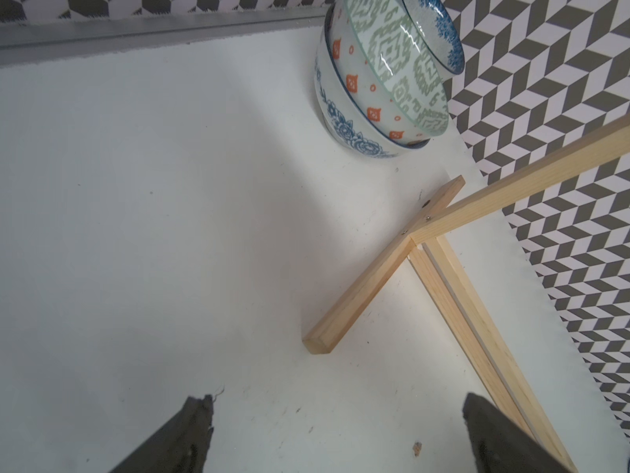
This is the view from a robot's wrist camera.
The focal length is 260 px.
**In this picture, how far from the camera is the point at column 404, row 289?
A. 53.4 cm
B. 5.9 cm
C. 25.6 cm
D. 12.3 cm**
C

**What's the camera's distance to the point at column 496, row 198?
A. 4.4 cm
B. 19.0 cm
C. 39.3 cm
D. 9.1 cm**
B

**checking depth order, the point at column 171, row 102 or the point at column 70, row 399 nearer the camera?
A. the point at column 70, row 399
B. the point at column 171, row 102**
A

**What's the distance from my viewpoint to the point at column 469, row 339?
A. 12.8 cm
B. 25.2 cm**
B

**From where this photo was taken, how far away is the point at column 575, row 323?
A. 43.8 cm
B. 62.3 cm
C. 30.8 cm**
A

